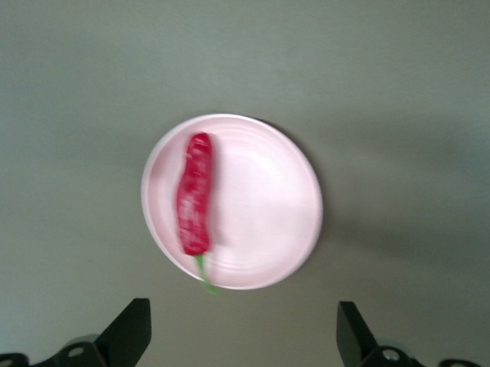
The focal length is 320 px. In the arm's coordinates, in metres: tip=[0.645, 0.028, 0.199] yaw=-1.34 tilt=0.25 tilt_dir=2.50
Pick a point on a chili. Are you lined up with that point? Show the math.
Chili: at (195, 205)
Where the gripper would land: (289, 212)
Offset right in the picture ≈ -0.095 m
Offset up in the picture ≈ 0.013 m
Picture right, in the arm's axes = (cos(yaw), sin(yaw)) = (cos(-1.34), sin(-1.34)) = (0.229, -0.973)
Picture up, in the arm's axes = (-sin(yaw), cos(yaw)) = (0.973, 0.229)
Move = offset right * picture right + offset up * picture up = -0.095 * (0.229, -0.973) + 0.013 * (0.973, 0.229) = (-0.009, 0.095) m
New position = tip + move = (0.645, 0.028) + (-0.009, 0.095) = (0.636, 0.123) m
Length of the move = sqrt((-0.009)^2 + 0.095^2) = 0.095 m
Lined up (within 0.02 m)? 0.095 >= 0.02, so no
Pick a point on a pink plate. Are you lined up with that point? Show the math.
Pink plate: at (262, 205)
Where the gripper would land: (289, 212)
Offset right in the picture ≈ -0.030 m
Offset up in the picture ≈ 0.006 m
Picture right, in the arm's axes = (cos(yaw), sin(yaw)) = (cos(-1.34), sin(-1.34)) = (0.229, -0.973)
Picture up, in the arm's axes = (-sin(yaw), cos(yaw)) = (0.973, 0.229)
Move = offset right * picture right + offset up * picture up = -0.030 * (0.229, -0.973) + 0.006 * (0.973, 0.229) = (-0.001, 0.031) m
New position = tip + move = (0.645, 0.028) + (-0.001, 0.031) = (0.644, 0.059) m
Length of the move = sqrt((-0.001)^2 + 0.031^2) = 0.031 m
Lined up (within 0.02 m)? 0.031 >= 0.02, so no
